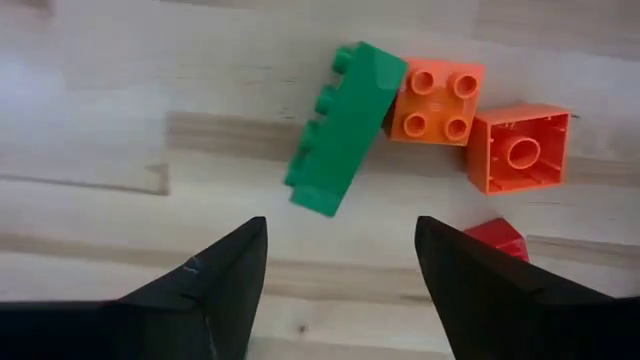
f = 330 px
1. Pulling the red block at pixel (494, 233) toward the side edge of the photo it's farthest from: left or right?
Left.
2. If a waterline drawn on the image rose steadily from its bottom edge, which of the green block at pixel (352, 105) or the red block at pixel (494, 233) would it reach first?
The red block.
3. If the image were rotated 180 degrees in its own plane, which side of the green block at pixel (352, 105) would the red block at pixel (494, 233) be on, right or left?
Left.
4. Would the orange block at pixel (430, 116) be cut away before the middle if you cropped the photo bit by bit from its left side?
No.
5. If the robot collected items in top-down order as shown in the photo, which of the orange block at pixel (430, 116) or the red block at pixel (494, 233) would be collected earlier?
The orange block.
